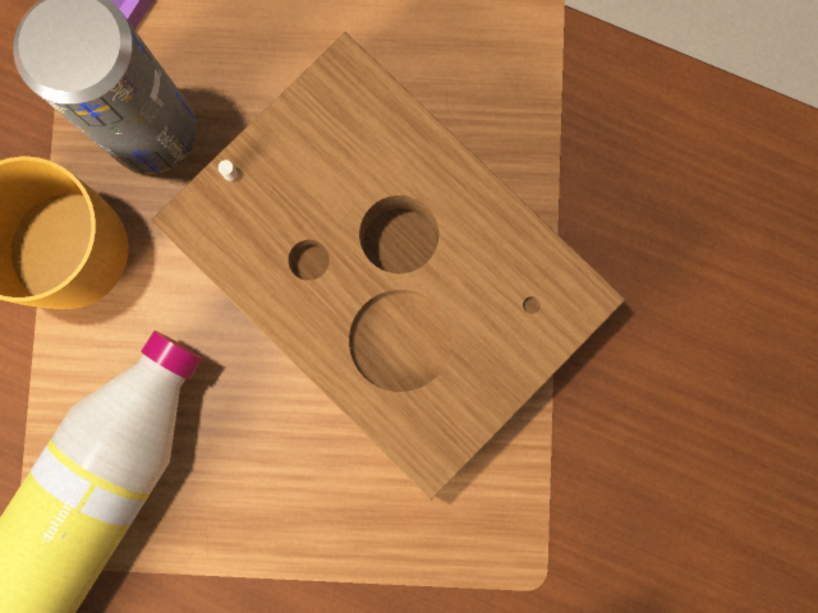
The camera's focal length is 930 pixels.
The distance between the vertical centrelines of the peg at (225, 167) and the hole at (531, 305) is 18 centimeters.
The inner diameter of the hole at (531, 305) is 1 centimeter.
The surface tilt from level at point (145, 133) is 90°.
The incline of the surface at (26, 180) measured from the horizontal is 88°.
